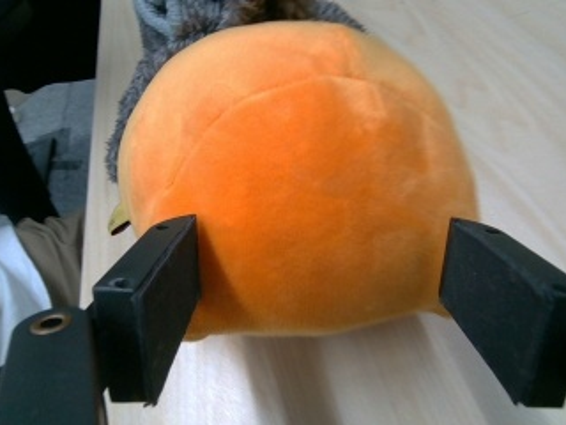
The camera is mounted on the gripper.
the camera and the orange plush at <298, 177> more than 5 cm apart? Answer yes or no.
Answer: yes
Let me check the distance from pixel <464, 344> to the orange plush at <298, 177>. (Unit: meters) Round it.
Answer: 0.11
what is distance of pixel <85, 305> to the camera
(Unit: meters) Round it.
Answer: 0.19
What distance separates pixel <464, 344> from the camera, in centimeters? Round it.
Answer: 15
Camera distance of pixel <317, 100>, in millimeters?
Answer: 92
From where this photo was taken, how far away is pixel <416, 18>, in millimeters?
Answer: 303
